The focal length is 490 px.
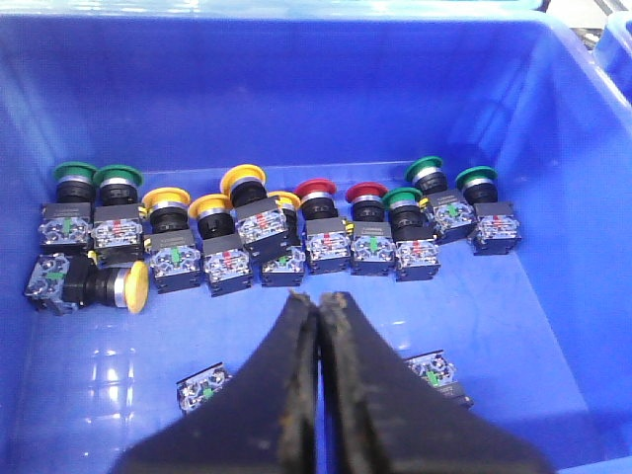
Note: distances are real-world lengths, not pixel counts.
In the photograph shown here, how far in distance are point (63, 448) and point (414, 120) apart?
367 millimetres

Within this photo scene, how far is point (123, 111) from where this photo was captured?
38.1 centimetres

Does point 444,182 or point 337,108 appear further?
point 444,182

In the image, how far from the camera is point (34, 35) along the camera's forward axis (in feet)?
1.049

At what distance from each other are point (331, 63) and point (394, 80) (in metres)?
0.059

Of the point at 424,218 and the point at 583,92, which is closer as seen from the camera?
the point at 583,92

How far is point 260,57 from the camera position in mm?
362

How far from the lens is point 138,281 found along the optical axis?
0.353 meters

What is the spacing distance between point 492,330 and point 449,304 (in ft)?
0.123

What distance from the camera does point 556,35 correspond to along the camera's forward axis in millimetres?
372

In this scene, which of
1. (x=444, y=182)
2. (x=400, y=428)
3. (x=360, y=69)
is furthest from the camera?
(x=444, y=182)

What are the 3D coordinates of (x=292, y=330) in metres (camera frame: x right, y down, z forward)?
(-0.005, 0.021, 0.092)

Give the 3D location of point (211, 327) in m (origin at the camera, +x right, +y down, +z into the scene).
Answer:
(-0.080, 0.084, 0.371)

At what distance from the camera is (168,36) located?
0.336 m

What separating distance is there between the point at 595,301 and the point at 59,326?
0.383m

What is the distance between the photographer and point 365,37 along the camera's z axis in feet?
1.191

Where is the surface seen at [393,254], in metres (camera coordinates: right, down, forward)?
(0.063, 0.031, 0.396)

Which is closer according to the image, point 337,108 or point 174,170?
point 337,108

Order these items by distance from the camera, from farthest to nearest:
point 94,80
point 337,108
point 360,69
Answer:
point 337,108 → point 360,69 → point 94,80

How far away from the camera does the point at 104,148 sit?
0.408m

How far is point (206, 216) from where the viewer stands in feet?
1.281

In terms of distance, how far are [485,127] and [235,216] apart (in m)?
0.255

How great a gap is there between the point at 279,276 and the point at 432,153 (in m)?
0.209
